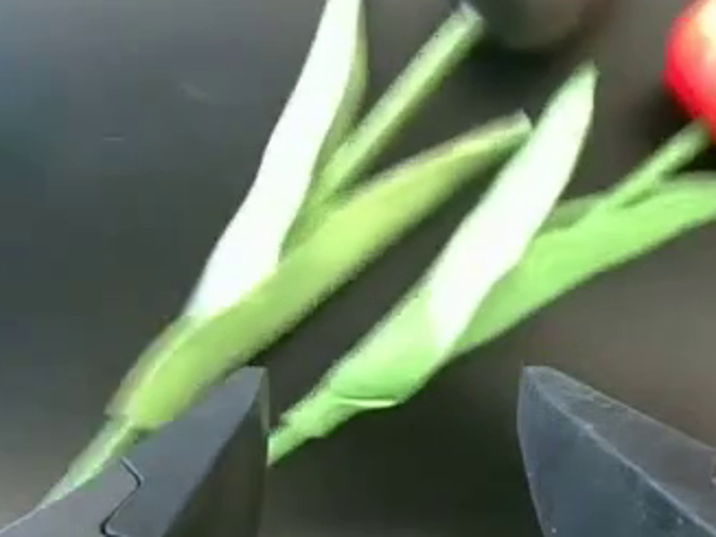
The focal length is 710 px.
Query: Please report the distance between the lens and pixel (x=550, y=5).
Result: Somewhere near 0.147 metres.
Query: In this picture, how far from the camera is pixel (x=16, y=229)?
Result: Approximately 0.176 metres.
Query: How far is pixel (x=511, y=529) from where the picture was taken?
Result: 0.148 metres.
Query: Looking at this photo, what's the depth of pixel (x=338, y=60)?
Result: The camera is 0.159 metres from pixel (x=338, y=60).
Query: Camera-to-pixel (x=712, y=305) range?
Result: About 0.149 metres from the camera.
